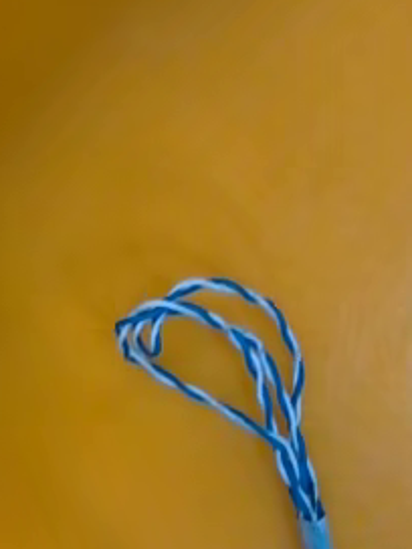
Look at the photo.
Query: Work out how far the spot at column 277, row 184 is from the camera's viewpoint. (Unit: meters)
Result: 0.159 m from the camera.
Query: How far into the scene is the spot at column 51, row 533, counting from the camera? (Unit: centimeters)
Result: Looks like 16.5 cm.
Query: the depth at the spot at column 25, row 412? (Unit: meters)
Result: 0.161 m.
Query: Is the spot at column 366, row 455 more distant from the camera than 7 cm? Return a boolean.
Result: true
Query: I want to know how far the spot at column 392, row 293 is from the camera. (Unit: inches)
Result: About 6.5 in.
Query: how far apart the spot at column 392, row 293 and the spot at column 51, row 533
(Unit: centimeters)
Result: Roughly 8.6 cm.
